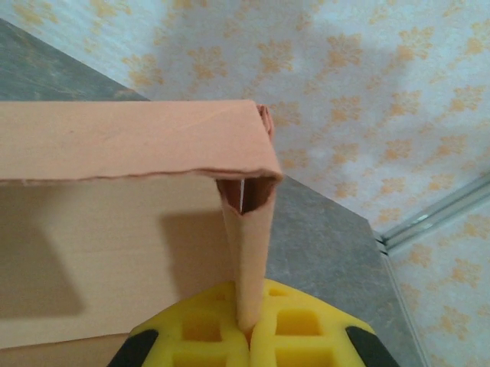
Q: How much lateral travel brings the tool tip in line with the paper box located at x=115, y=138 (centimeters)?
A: left by 2.7 cm
